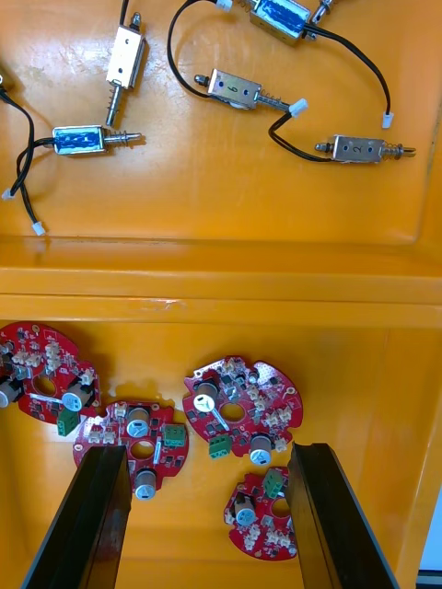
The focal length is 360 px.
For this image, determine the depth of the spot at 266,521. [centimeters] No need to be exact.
31

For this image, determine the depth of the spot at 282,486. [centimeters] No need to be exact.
30

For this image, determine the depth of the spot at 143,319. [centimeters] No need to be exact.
20

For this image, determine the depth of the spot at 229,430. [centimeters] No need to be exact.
29

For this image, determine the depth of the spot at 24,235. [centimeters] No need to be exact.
25

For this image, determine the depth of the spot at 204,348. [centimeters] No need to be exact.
27

